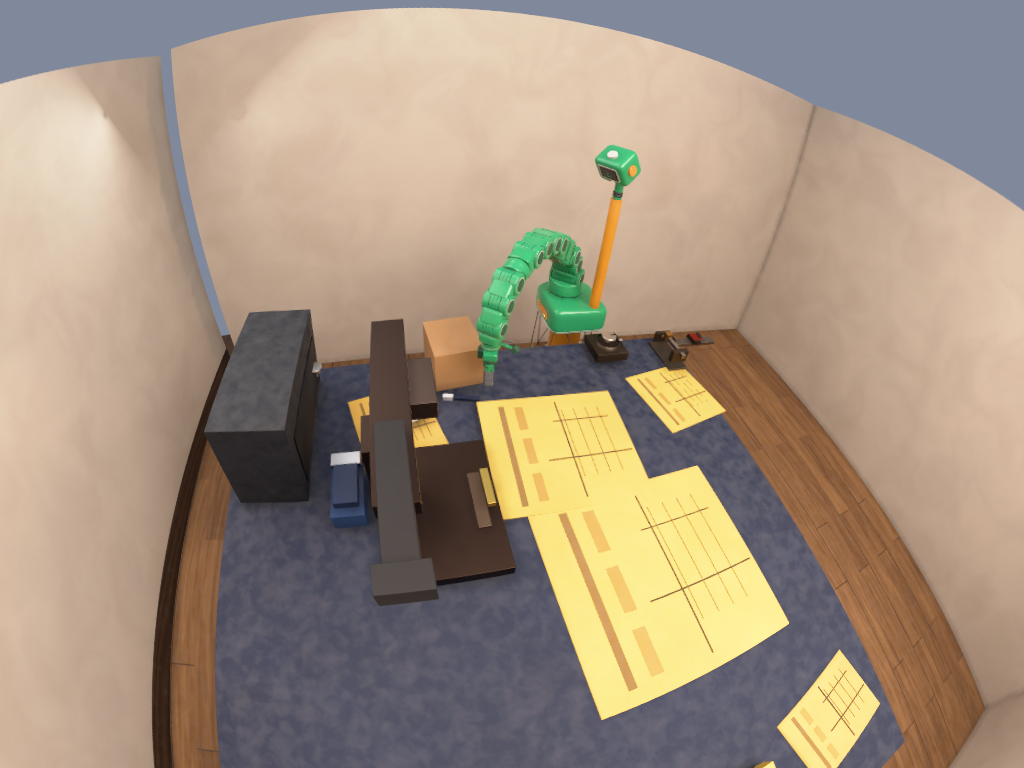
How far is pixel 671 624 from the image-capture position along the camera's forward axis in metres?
1.028

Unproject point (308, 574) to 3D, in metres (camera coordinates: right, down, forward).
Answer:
(-0.600, 0.561, 1.052)

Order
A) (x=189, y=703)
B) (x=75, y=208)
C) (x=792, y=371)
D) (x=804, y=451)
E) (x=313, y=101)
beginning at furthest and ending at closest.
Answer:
(x=792, y=371)
(x=804, y=451)
(x=313, y=101)
(x=189, y=703)
(x=75, y=208)

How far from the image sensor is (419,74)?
1.733 metres

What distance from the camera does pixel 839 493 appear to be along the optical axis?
226.6cm

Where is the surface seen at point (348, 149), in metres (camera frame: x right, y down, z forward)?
(-0.883, -1.267, 1.910)

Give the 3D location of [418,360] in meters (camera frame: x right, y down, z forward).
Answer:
(-0.264, -0.066, 1.166)

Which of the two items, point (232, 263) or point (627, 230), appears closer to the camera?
point (232, 263)

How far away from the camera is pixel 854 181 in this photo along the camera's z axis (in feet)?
6.827

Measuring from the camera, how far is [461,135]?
2.028 metres

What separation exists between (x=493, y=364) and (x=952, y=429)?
2.890m

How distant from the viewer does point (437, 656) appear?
934mm

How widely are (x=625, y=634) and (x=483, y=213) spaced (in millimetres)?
2269

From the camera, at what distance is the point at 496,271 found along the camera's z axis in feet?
4.462

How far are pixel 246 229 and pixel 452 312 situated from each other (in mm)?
1469

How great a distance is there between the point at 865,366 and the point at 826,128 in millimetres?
1844

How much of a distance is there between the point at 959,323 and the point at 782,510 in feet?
6.285

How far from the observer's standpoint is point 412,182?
2.146m

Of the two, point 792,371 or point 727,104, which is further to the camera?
point 792,371

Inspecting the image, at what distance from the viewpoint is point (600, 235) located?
268.4 cm

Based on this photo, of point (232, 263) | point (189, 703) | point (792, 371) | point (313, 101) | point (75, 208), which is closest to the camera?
point (75, 208)

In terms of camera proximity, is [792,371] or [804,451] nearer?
[804,451]

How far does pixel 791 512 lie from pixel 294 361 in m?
2.766
